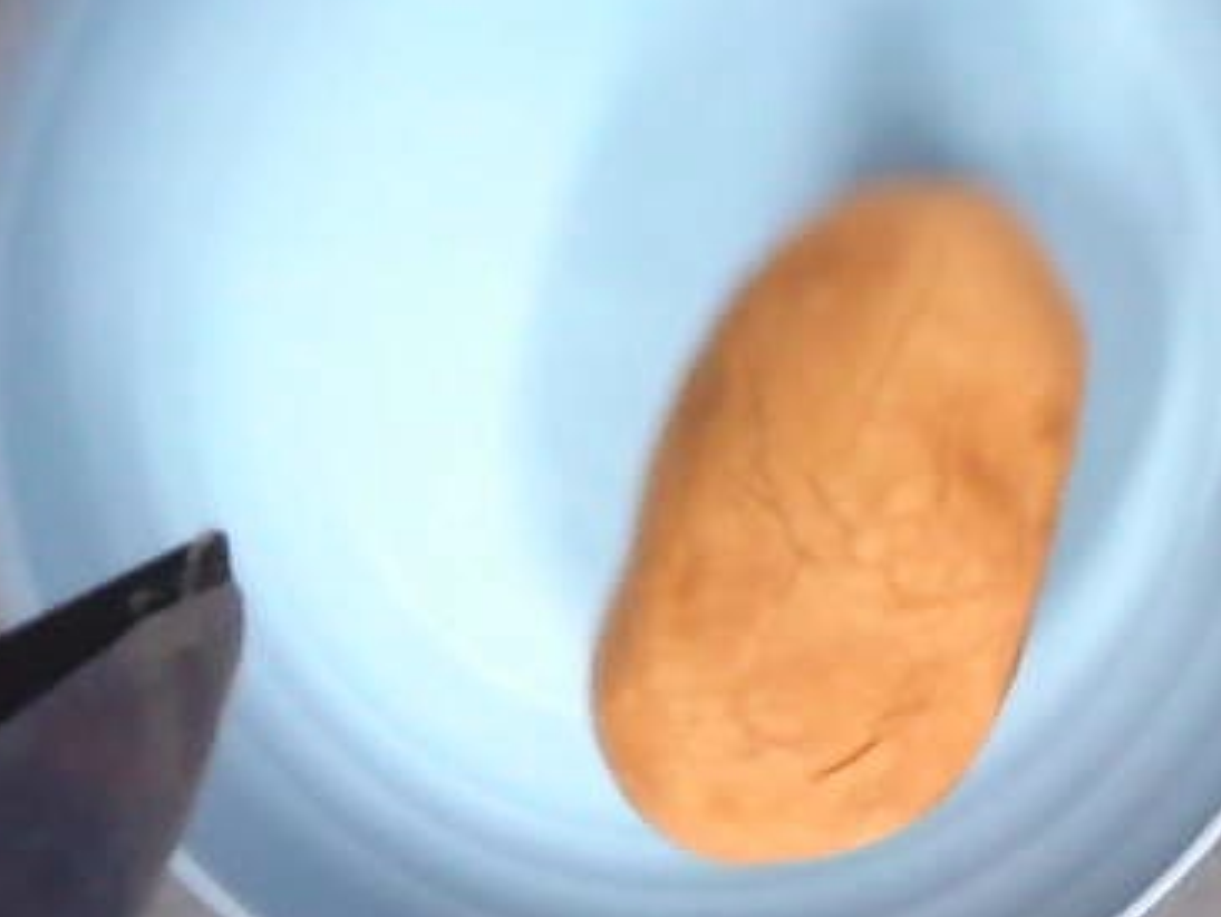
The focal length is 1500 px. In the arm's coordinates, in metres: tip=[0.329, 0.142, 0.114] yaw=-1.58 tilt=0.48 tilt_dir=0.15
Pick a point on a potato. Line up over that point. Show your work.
Potato: pixel (821, 620)
Spot straight below the gripper: (801, 542)
Gap right in the picture ≈ 0.002 m
Gap up in the picture ≈ -0.009 m
Picture right, in the arm's axes = (cos(yaw), sin(yaw)) = (cos(-1.58), sin(-1.58)) = (-0.009, -1.000)
Picture up, in the arm's axes = (-sin(yaw), cos(yaw)) = (1.000, -0.009)
Move = gap right · picture right + gap up · picture up = 0.002 · (-0.009, -1.000) + (-0.009) · (1.000, -0.009) = (-0.009, -0.002) m
New position = tip + move = (0.329, 0.142) + (-0.009, -0.002) = (0.320, 0.140) m
Length of the move = √((-0.009)² + (-0.002)²) = 0.009 m
Lined up to begin with (within 0.02 m)? 0.009 < 0.02, so yes
